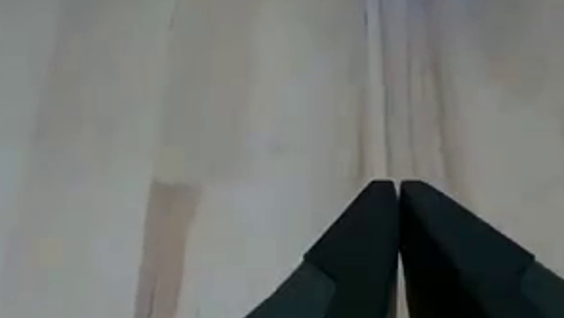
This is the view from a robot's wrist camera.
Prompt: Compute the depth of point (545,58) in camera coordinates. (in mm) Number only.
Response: 306

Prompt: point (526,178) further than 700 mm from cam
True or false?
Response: False.

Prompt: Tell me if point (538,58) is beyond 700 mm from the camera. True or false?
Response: False.

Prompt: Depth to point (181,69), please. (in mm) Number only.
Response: 273

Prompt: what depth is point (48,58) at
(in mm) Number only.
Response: 266

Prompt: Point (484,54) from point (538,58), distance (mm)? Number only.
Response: 30

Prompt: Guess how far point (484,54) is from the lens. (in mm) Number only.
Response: 301

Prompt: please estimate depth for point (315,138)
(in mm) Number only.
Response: 269

